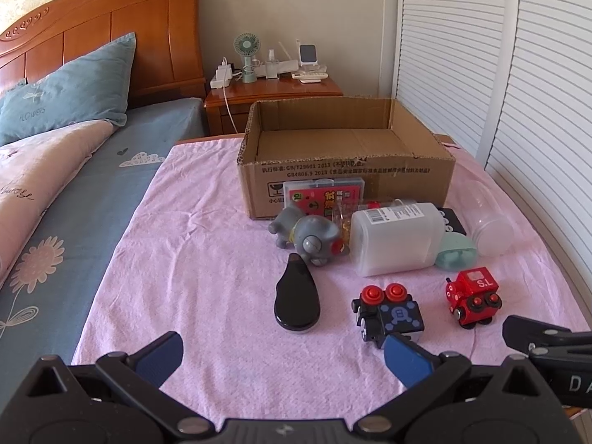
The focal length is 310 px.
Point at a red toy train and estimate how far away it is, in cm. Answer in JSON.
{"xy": [472, 296], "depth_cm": 23.8}
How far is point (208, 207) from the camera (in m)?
0.386
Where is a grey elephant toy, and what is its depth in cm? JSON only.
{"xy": [314, 234], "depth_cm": 28.0}
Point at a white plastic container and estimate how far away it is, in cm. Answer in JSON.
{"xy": [394, 238], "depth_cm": 25.9}
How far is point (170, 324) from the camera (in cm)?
27.1
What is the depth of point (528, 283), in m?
0.271
